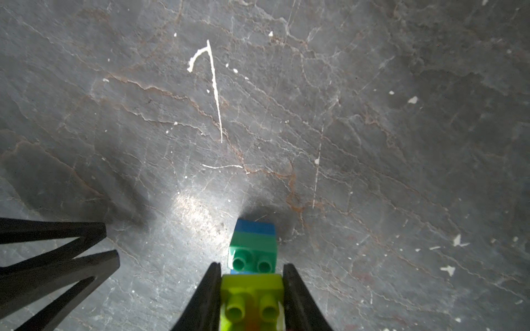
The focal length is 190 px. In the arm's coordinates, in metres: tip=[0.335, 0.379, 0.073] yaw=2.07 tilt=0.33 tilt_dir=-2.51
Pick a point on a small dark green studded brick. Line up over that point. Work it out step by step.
Small dark green studded brick: pixel (252, 251)
Where the gripper would land: (257, 271)
Error right in the picture ≈ -0.004 m
Error up in the picture ≈ -0.003 m
Picture right, in the arm's axes = (cos(yaw), sin(yaw)) = (cos(2.07), sin(2.07)) = (-0.479, 0.878)
Picture up, in the arm's axes = (-sin(yaw), cos(yaw)) = (-0.878, -0.479)
Move = error right × picture right + error up × picture up = -0.004 × (-0.479, 0.878) + (-0.003) × (-0.878, -0.479) = (0.005, -0.002) m
New position = tip + move = (0.335, 0.379) + (0.005, -0.002) = (0.340, 0.377) m
Length of the move = √(0.005² + (-0.002)²) = 0.005 m
Lined up already (within 0.02 m)? 0.005 < 0.02, so yes
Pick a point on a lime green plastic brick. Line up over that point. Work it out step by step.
Lime green plastic brick: pixel (252, 298)
Where the gripper would land: (257, 271)
Error right in the picture ≈ -0.002 m
Error up in the picture ≈ 0.001 m
Picture right, in the arm's axes = (cos(yaw), sin(yaw)) = (cos(2.07), sin(2.07)) = (-0.479, 0.878)
Picture up, in the arm's axes = (-sin(yaw), cos(yaw)) = (-0.878, -0.479)
Move = error right × picture right + error up × picture up = -0.002 × (-0.479, 0.878) + 0.001 × (-0.878, -0.479) = (0.000, -0.002) m
New position = tip + move = (0.335, 0.379) + (0.000, -0.002) = (0.335, 0.377) m
Length of the move = √(0.000² + (-0.002)²) = 0.002 m
Lined up already (within 0.02 m)? 0.002 < 0.02, so yes
